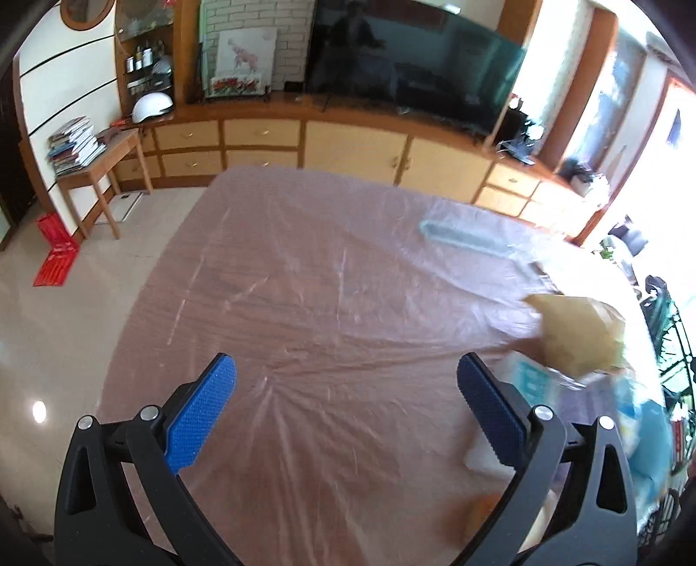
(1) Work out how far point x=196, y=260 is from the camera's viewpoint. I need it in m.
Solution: 0.176
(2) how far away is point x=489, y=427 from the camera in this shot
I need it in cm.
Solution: 7.4
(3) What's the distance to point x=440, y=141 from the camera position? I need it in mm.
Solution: 1290
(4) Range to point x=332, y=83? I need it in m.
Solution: 1.186
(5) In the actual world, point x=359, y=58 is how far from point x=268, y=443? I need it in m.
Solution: 1.601
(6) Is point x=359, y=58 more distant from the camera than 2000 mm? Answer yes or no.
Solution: No.
